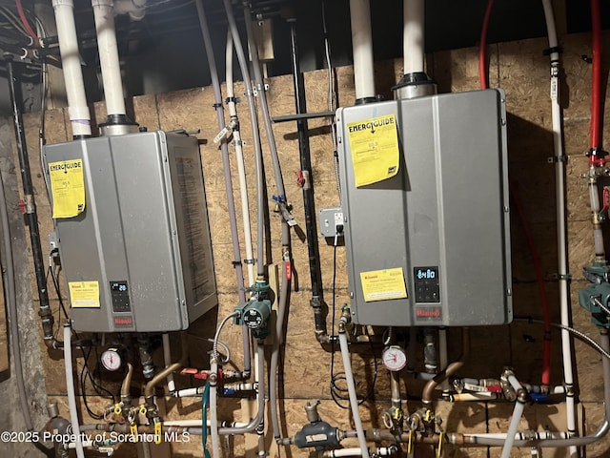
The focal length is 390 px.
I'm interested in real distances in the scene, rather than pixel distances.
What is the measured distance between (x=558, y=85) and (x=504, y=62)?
0.19m

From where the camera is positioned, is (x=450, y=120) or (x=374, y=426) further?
(x=374, y=426)

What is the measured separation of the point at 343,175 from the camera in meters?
1.22

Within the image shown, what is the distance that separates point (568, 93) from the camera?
1.33 metres

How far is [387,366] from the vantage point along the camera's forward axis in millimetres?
1368

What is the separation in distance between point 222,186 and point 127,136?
406 mm

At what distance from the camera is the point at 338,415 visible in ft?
5.25

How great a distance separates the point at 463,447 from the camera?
5.03ft

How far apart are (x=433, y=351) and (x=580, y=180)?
78cm

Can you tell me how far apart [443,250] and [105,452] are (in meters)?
1.78

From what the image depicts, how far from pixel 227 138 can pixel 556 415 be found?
5.29 feet

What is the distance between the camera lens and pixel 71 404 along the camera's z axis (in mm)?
1579

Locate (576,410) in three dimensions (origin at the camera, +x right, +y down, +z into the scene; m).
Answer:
(0.98, 0.66, 1.42)

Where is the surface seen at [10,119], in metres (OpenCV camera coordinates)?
(-1.29, -0.48, 1.70)

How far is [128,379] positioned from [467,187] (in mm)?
1498

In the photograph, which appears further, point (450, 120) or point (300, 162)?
point (300, 162)

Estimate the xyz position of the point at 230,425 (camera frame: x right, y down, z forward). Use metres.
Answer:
(-0.32, 0.83, 1.66)

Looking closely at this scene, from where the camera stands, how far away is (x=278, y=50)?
5.14 feet

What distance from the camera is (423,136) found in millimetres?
1142

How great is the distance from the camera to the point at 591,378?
4.62 ft

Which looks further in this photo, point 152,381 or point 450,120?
point 152,381
